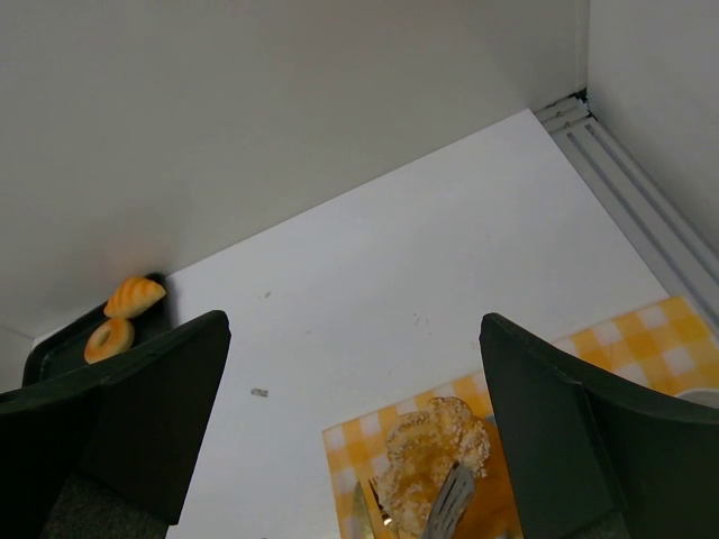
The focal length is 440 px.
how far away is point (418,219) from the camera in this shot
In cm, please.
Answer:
70.7 cm
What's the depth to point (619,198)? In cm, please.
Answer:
61.9 cm
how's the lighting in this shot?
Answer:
fairly dim, with soft shadows
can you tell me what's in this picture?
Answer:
two dark gripper fingers reach over a white table with a black tray of bread on the left and a yellow checked cloth with food and utensils on it at the bottom right.
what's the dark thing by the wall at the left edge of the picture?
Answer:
it's a black tray with a couple of pieces of bread in it.
